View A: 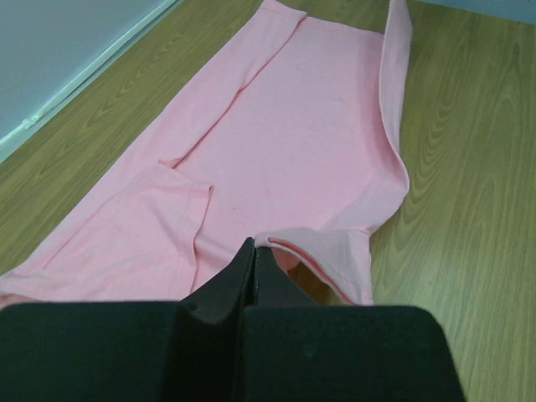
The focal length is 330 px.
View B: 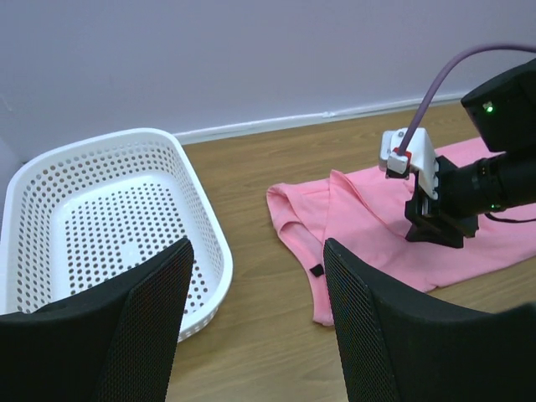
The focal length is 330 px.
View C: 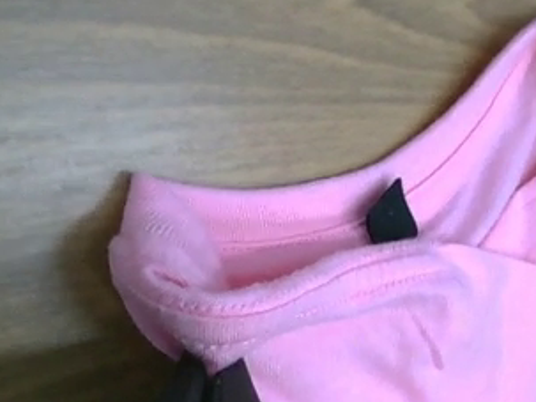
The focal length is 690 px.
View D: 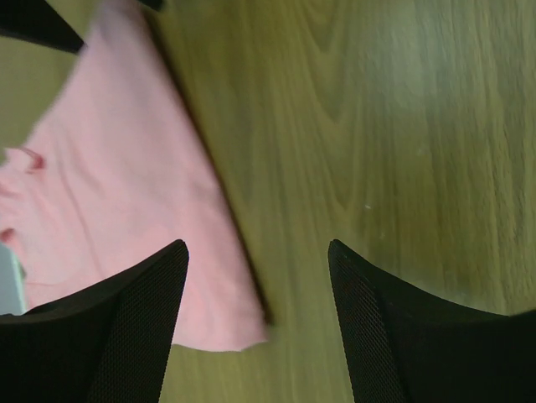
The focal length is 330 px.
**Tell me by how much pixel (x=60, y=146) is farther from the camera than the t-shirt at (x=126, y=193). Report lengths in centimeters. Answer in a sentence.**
I'd say 5.5 centimetres.

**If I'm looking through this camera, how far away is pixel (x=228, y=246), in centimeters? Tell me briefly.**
Roughly 21.7 centimetres.

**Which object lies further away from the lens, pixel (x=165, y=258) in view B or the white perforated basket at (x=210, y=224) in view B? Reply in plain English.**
Looks like the white perforated basket at (x=210, y=224) in view B.

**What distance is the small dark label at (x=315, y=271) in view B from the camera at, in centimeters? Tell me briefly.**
44.8 centimetres.

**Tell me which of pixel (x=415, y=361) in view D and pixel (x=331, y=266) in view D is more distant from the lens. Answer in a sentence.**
Pixel (x=331, y=266) in view D is further.

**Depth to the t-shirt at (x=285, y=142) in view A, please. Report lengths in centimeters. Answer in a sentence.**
The t-shirt at (x=285, y=142) in view A sits about 43.5 centimetres away.

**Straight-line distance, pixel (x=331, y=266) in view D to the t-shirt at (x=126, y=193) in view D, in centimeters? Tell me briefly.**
Somewhere around 20.8 centimetres.

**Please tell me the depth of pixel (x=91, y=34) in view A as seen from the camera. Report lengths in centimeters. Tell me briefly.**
Around 53.5 centimetres.

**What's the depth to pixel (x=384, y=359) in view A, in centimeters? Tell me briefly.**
Approximately 3.1 centimetres.

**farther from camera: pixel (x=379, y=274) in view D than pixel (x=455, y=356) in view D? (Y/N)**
Y

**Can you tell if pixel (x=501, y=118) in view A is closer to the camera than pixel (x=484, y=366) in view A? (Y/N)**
N

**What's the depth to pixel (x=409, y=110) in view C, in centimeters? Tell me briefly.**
Depth: 19.4 centimetres.

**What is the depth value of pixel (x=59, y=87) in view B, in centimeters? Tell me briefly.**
54.6 centimetres, roughly.

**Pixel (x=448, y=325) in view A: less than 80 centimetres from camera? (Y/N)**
Y

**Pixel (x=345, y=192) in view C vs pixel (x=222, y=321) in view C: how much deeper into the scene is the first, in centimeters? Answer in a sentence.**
My estimate is 3.7 centimetres.

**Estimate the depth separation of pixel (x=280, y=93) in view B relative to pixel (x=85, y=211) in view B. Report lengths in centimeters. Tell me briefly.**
About 14.6 centimetres.

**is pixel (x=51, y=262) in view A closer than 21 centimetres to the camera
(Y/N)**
N

